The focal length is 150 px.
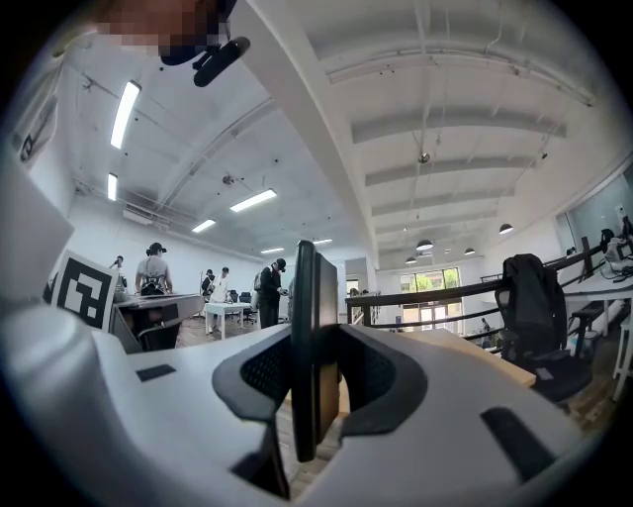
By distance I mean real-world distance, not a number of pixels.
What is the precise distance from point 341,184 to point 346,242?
5010mm

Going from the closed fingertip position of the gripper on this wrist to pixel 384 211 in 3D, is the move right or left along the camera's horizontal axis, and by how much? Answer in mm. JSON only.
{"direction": "right", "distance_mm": 2186}

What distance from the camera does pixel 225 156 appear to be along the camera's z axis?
2518mm

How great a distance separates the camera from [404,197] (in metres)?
4.244

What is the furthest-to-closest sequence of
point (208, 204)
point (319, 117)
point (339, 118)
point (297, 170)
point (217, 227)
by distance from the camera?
point (217, 227) → point (208, 204) → point (297, 170) → point (339, 118) → point (319, 117)

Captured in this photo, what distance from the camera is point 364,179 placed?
11.674 ft

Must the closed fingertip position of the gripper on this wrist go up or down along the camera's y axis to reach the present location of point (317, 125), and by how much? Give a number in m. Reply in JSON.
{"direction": "up", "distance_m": 0.928}

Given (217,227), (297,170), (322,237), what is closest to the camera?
(297,170)

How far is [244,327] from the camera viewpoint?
162.53 inches

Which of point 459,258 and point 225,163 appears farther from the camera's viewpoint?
point 459,258

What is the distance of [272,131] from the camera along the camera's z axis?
217.1cm

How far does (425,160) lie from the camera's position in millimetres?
1823

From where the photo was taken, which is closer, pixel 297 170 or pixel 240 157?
pixel 240 157

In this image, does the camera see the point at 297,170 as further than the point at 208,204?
No

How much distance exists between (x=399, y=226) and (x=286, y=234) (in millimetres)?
4924

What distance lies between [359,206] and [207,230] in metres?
5.779

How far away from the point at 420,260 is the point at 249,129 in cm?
765.1

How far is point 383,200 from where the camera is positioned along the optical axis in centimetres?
446.6

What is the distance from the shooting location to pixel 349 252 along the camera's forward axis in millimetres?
6294

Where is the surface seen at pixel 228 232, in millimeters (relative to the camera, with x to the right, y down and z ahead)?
(-3876, -852, 5734)

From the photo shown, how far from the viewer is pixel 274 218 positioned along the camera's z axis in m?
5.330

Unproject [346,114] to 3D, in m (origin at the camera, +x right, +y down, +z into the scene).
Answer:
(0.432, -2.267, 1.921)

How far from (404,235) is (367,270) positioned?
2.343 metres

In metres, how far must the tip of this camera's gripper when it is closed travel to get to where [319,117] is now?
1.166

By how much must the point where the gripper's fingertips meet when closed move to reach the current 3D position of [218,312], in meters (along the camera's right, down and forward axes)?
(-2.262, 1.281, 2.701)

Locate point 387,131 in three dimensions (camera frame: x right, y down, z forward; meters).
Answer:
(1.161, -2.104, 2.049)

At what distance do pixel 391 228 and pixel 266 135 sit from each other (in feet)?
17.888
